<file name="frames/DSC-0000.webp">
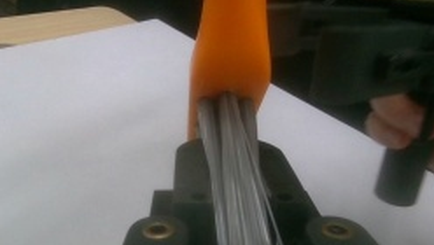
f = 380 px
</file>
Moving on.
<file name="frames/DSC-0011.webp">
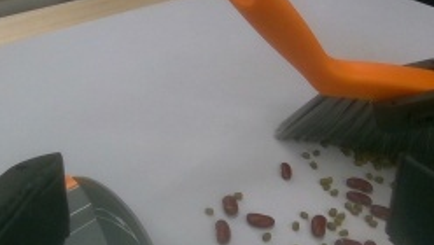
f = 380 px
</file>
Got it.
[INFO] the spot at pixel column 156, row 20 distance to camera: 42 cm
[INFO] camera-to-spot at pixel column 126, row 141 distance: 27 cm
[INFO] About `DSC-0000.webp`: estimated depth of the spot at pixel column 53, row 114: 33 cm
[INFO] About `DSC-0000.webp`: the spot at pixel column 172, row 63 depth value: 50 cm
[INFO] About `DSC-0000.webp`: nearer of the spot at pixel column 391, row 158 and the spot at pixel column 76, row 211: The spot at pixel column 391, row 158
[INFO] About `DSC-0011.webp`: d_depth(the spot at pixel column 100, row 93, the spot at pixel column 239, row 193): 7 cm
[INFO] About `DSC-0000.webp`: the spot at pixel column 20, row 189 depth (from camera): 25 cm
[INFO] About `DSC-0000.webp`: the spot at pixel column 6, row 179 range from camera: 26 cm
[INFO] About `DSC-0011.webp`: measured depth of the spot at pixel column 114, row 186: 23 cm
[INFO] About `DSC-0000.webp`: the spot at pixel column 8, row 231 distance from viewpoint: 22 cm
